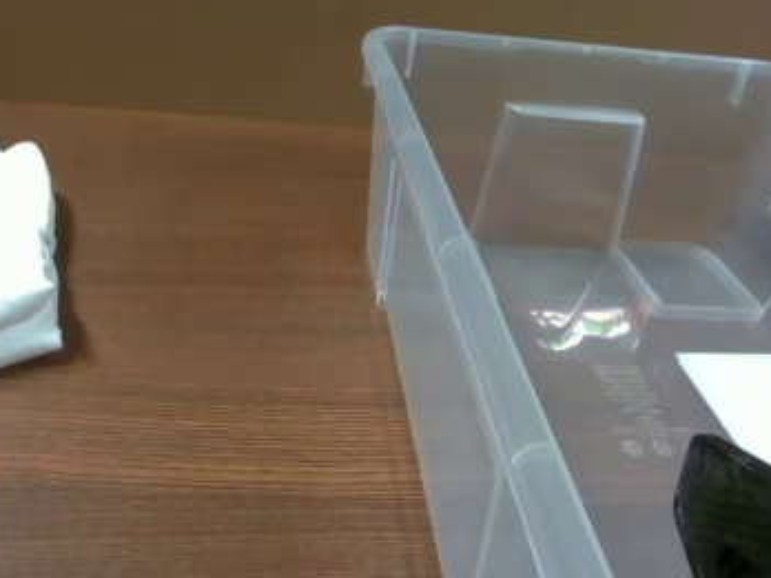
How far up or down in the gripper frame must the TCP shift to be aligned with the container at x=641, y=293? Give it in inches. Down: 6.4 in.
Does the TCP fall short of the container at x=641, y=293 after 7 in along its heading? Yes.
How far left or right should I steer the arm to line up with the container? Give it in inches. Right: 7.3 in.
